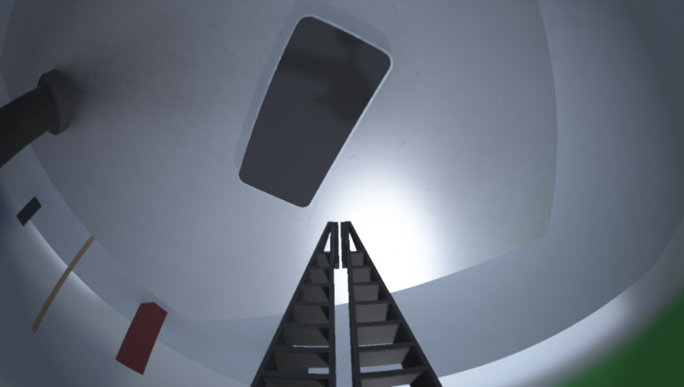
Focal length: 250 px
Input: Which of these is nearer to the robot's fingertips: the point at (239,14) or the phone?
Output: phone
Input: Would a move to the left bring the gripper in line with the point at (193,273)? (Y/N)
Output: Y
Input: With respect to the gripper, is the point at (147,272) located on the left or on the right?
Output: left
Input: What's the along-axis gap between the gripper tips and the point at (193,273)? Measure in inches.
Output: 4.1
Input: How far does the hand need to go straight ahead to be even with the point at (147,272)? Measure in inches.
Output: 4.4
